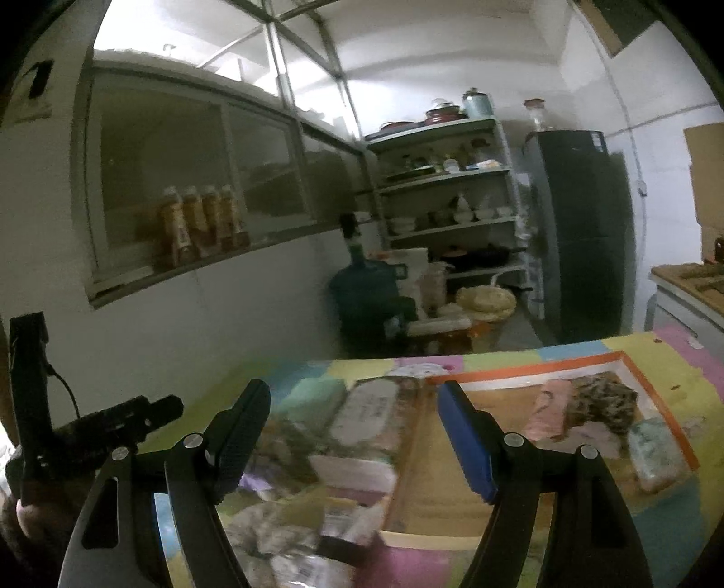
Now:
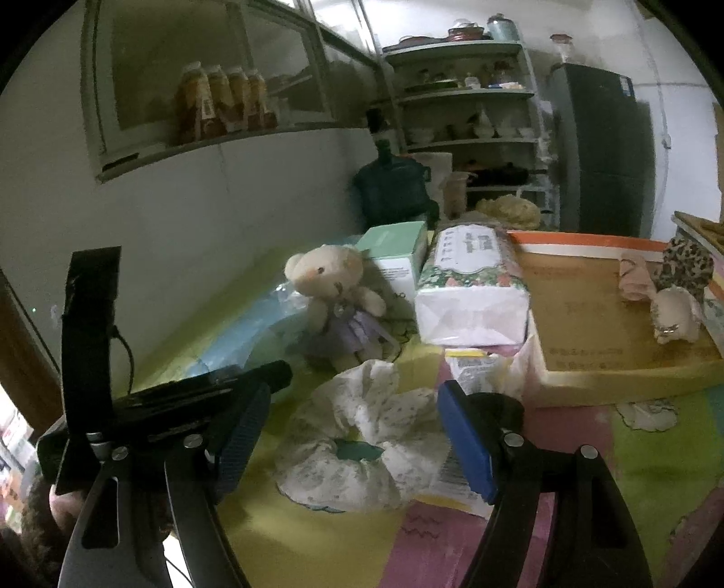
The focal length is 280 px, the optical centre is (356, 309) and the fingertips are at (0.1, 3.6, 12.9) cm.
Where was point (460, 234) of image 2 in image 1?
[365, 396]
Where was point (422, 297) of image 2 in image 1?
[313, 460]
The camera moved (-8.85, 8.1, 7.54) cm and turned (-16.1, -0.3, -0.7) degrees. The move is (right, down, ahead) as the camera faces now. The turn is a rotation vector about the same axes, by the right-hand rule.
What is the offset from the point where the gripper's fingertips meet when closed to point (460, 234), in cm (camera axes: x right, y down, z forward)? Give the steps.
In image 1: (365, 396)
Lens distortion: too large to triangulate
Depth ~ 25.1 cm
Right of the camera ~ 10.2 cm
Down from the camera ~ -7.3 cm
Offset = (right, down, depth) - fingertips = (10.2, -7.3, 25.1) - (0.1, 3.6, 12.9) = (10.1, -10.9, 12.2) cm
Between the fingers? no
